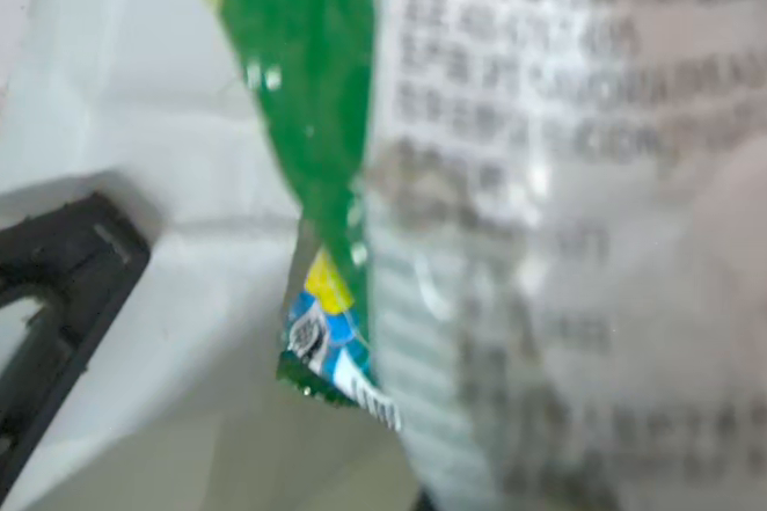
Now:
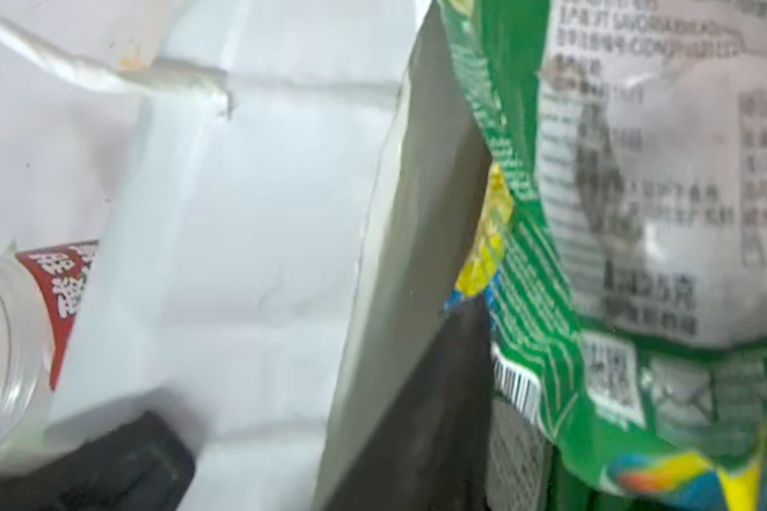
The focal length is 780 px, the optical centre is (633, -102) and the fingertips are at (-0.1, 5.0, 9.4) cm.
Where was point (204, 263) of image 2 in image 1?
[154, 43]
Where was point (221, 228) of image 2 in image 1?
[172, 8]
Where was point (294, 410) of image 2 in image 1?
[261, 206]
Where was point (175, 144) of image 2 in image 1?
out of view
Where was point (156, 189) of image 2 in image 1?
out of view
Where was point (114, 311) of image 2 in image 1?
[53, 85]
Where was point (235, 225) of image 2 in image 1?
[187, 6]
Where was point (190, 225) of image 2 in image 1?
out of view
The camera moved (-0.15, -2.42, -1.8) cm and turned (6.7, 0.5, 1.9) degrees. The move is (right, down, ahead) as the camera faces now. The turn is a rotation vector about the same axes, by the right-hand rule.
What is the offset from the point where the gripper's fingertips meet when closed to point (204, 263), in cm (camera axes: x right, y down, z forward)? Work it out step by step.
Match in image 1: (154, 43)
Lens distortion: small, but non-square pixels can throw off triangulation
Depth ~ 15.0 cm
Right of the camera ~ -8.2 cm
Down from the camera ~ 6.5 cm
From the fingertips = (right, down, depth) - fingertips = (-8.2, 6.5, 15.0) - (-0.1, 5.0, 9.4) = (-8.1, 1.5, 5.6) cm
Is that point where the fingertips would close? no
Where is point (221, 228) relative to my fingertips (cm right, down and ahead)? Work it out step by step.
Match in image 1: (172, 8)
Lens distortion: small, but non-square pixels can throw off triangulation
Depth ~ 15.1 cm
Right of the camera ~ -8.0 cm
Down from the camera ~ 5.9 cm
From the fingertips = (right, down, depth) - fingertips = (-8.0, 5.9, 15.1) - (-0.1, 5.0, 9.4) = (-7.9, 0.9, 5.7) cm
Is that point where the fingertips would close? no
